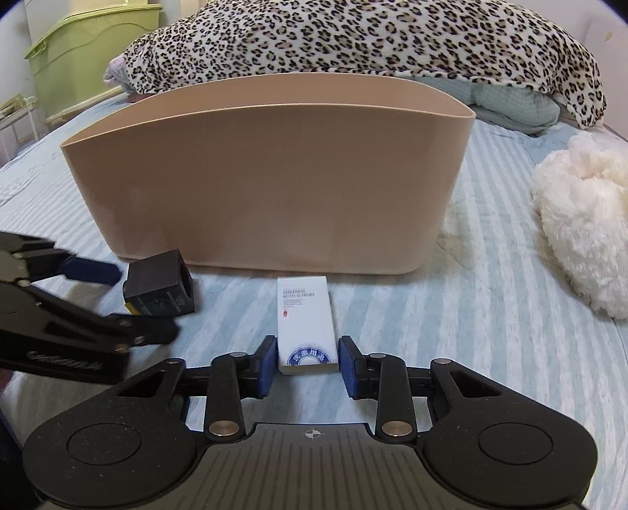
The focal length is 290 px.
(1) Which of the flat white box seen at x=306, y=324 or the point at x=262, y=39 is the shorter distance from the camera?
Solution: the flat white box seen at x=306, y=324
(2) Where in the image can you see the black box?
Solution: x=159, y=288
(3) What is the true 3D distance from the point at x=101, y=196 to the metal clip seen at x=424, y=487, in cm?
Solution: This photo doesn't show any metal clip.
